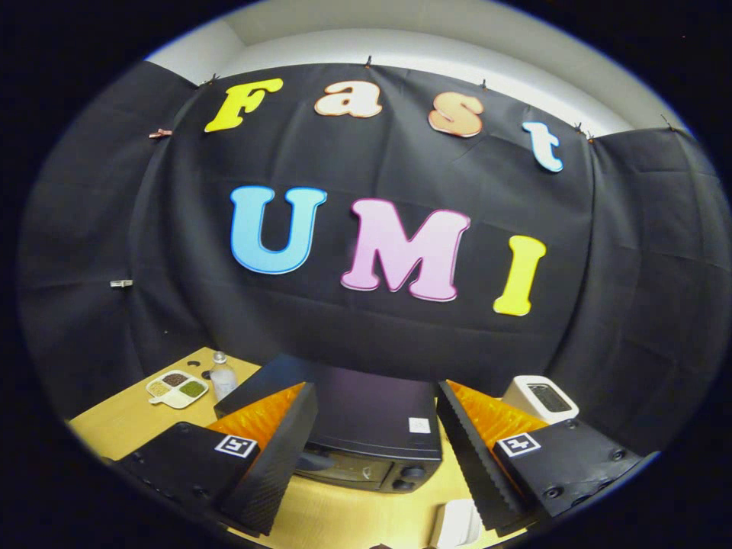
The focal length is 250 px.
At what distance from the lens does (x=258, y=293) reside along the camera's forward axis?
0.77 m

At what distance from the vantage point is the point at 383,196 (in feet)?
2.40

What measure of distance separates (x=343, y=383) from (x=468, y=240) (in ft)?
2.00

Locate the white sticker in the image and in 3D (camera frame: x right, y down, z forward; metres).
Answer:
(419, 425), at (0.077, 0.252, 0.296)

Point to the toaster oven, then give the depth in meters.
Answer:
[361,419], 0.304 meters

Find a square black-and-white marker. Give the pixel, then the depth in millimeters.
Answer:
[236, 446], 59 millimeters

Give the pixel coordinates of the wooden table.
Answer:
(125, 427)

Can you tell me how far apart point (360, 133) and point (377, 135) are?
55 millimetres

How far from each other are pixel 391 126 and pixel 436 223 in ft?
1.37

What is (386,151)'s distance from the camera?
711mm

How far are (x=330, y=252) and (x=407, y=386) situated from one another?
49.7cm

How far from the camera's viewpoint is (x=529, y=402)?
0.38m

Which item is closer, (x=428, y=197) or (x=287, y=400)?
(x=287, y=400)

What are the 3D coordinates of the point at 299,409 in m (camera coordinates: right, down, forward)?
(-0.035, 0.077, 0.106)

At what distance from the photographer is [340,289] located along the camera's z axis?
76.2cm

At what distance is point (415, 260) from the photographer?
29.60 inches

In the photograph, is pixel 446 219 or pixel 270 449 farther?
pixel 446 219

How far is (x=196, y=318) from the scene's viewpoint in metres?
0.77

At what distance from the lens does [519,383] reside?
1.499ft

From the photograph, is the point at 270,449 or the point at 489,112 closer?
the point at 270,449

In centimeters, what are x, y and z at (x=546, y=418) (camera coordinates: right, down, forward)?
(34.6, 31.6, 30.3)
